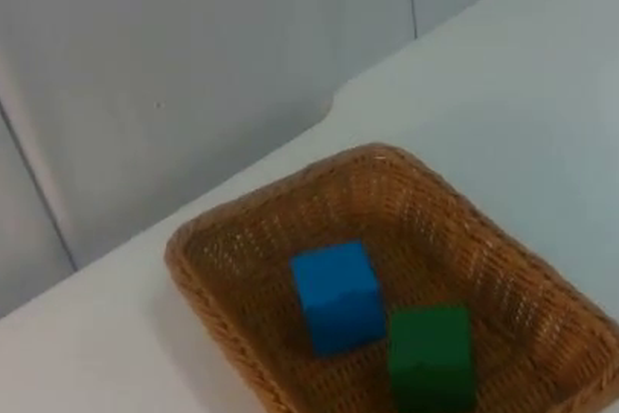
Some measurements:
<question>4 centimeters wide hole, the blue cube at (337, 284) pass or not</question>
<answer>No.</answer>
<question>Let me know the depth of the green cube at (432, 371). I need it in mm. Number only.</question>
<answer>551</answer>
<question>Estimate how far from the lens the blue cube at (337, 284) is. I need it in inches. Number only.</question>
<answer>23.8</answer>
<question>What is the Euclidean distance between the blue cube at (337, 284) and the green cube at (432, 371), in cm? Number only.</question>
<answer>9.4</answer>
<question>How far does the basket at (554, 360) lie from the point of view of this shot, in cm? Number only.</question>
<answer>59.4</answer>
